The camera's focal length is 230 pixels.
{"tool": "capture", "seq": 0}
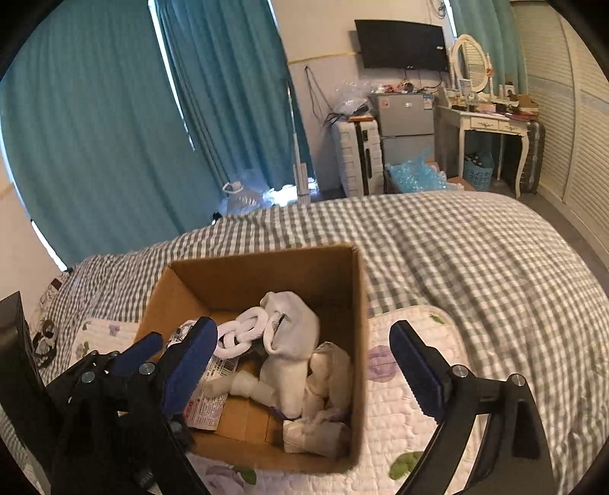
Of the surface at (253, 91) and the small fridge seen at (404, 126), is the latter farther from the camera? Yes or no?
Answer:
no
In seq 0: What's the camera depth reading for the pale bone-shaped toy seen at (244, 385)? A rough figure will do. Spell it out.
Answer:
twenty-one centimetres
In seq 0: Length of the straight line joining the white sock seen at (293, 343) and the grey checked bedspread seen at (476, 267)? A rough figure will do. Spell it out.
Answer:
twenty-seven centimetres
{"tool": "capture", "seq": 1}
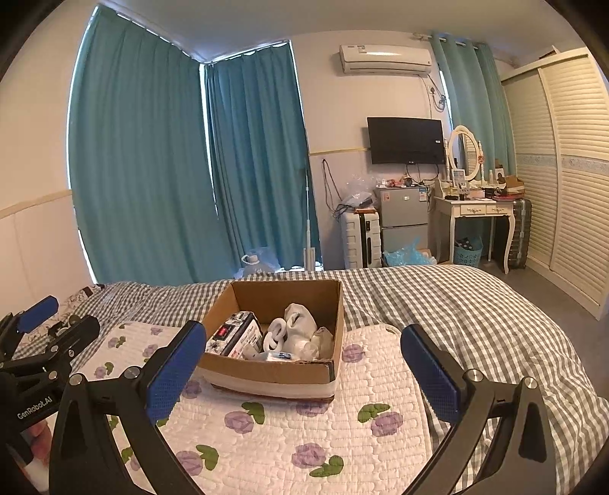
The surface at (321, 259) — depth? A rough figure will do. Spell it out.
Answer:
two hundred thirty-one centimetres
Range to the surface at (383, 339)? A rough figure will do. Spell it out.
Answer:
forty centimetres
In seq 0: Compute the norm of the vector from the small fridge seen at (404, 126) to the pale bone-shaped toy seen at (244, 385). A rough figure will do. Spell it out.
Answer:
one hundred sixty-two centimetres
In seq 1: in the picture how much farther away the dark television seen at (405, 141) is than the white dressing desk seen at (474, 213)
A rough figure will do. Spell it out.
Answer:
twenty-five centimetres
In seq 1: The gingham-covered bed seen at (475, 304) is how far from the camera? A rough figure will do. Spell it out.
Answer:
forty centimetres
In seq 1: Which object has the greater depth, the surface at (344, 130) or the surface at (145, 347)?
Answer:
the surface at (344, 130)
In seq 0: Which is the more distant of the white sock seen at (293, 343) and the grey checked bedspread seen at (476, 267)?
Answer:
the grey checked bedspread
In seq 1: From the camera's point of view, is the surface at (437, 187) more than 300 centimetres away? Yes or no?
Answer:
no
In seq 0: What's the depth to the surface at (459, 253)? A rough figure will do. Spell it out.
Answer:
twenty-nine centimetres
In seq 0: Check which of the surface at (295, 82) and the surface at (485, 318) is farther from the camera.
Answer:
the surface at (295, 82)
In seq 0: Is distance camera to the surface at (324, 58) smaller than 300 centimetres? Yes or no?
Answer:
yes
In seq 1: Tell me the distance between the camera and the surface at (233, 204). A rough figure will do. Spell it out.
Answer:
two hundred twenty-three centimetres
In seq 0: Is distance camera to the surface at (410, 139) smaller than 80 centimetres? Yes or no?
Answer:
no
